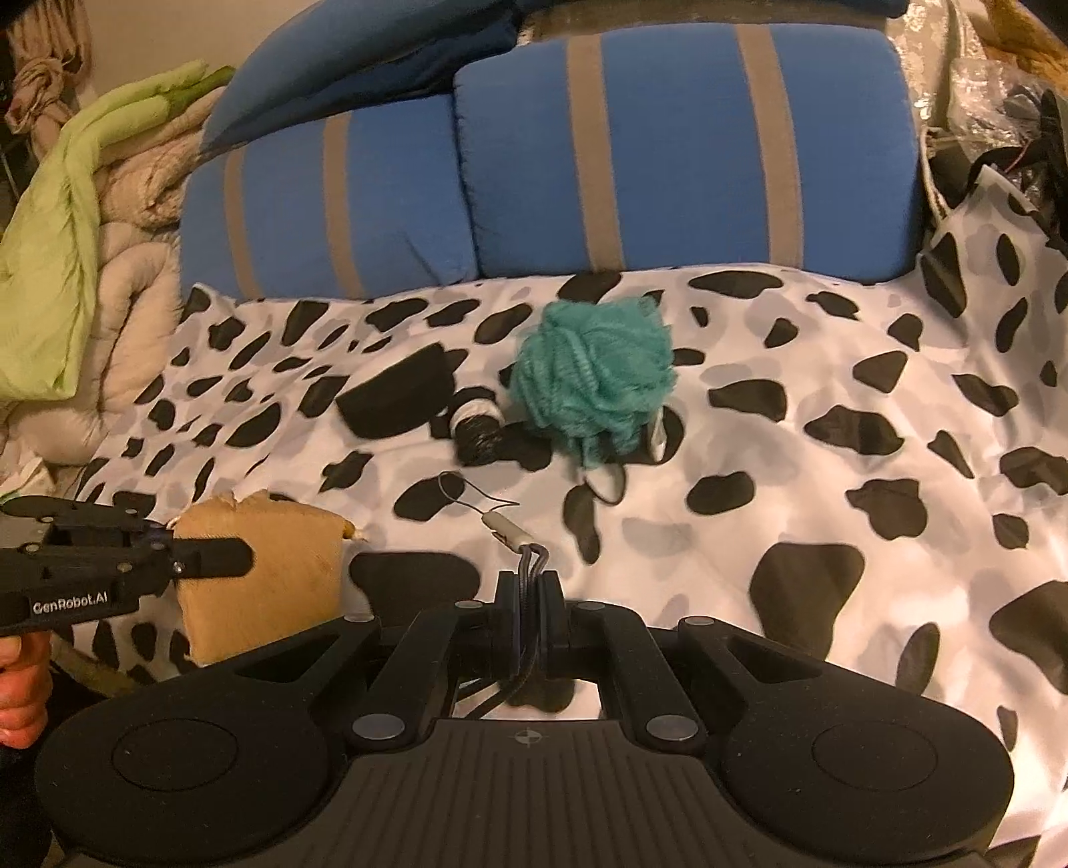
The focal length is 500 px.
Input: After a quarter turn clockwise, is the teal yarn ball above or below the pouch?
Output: Below.
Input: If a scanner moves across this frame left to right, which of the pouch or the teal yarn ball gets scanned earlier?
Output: The pouch.
